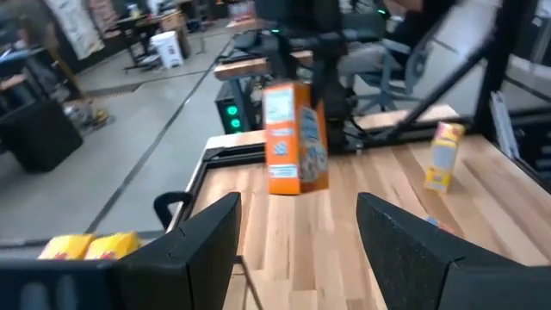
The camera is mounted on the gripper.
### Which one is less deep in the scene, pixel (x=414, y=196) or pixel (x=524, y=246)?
pixel (x=524, y=246)

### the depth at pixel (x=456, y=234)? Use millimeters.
486 mm

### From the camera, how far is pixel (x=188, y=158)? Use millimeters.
2648 mm

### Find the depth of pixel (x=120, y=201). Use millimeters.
2268 mm

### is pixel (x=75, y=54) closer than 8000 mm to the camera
yes

